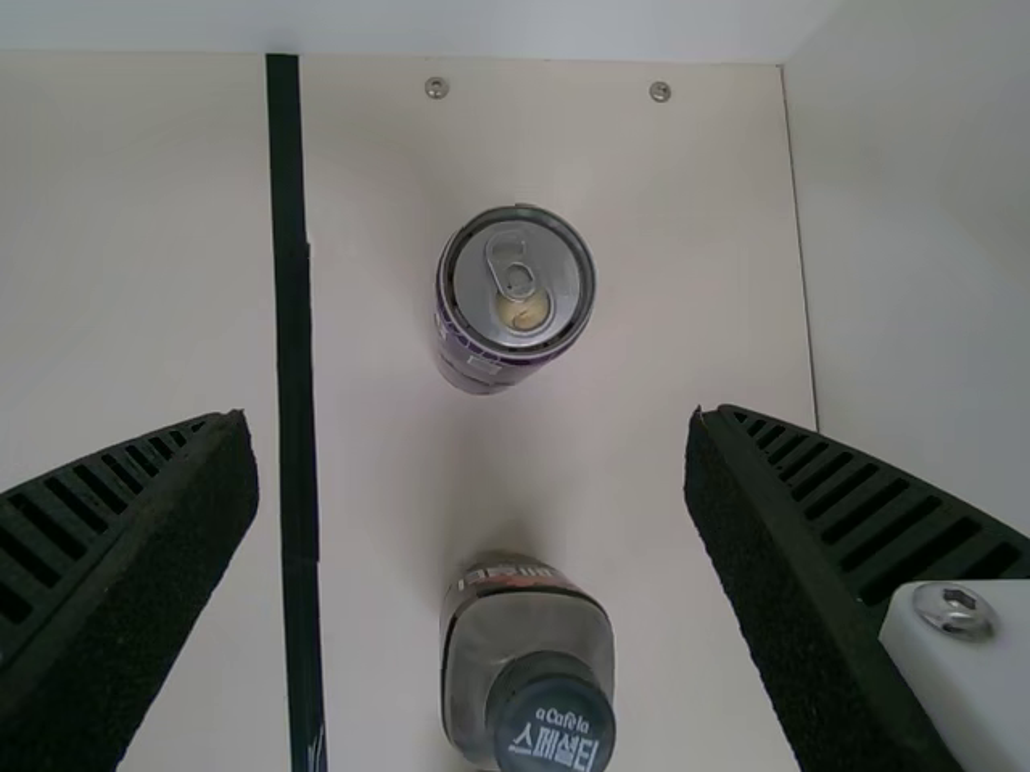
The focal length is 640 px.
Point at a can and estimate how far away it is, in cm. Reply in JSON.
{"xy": [517, 277], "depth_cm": 21.9}
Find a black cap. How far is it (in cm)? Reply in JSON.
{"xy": [549, 711], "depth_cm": 19.4}
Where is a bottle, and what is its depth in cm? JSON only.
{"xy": [527, 642], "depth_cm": 21.8}
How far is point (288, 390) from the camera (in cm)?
35.0
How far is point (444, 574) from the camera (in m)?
0.35
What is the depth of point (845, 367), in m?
0.37
